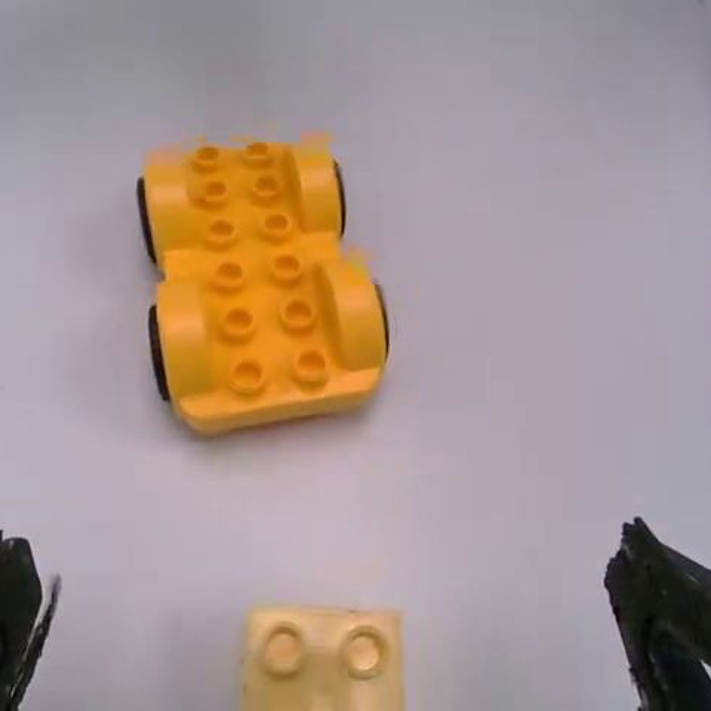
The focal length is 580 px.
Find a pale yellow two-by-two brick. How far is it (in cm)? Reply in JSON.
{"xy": [322, 662], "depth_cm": 11.4}
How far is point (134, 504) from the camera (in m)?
0.15
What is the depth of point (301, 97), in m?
0.23
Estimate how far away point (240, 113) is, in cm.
22.7
